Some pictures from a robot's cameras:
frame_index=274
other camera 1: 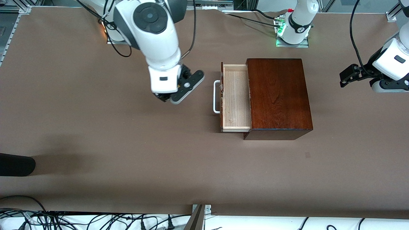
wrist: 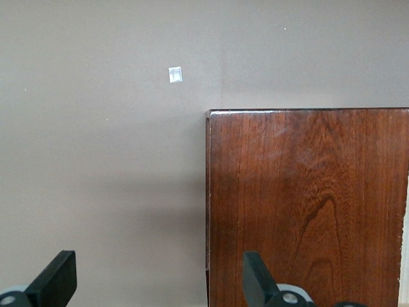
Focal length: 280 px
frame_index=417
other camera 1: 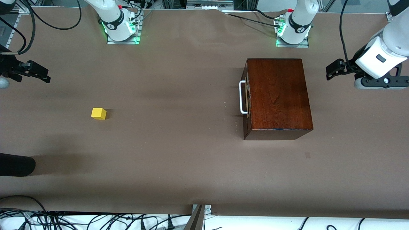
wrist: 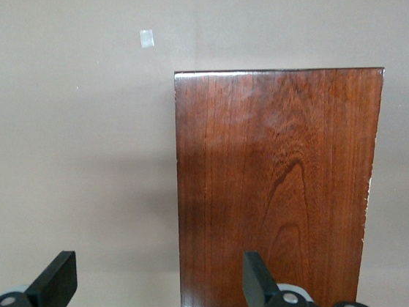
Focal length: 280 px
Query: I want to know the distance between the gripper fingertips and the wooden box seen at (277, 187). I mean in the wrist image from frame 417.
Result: About 25.4 cm
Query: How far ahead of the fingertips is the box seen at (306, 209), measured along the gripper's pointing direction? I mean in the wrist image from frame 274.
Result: About 20.8 cm
